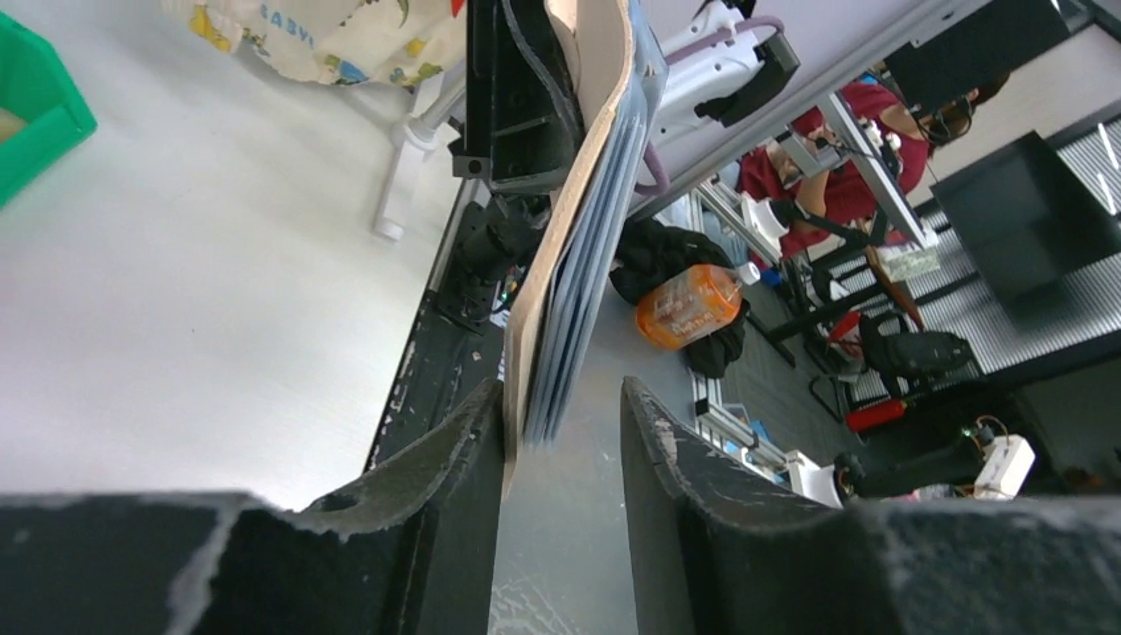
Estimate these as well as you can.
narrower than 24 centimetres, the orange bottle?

yep

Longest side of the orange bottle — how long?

20.6 centimetres

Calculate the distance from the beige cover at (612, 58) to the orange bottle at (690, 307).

74.8 centimetres

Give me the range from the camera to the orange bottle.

88.5 centimetres

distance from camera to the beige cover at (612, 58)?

16.0 centimetres

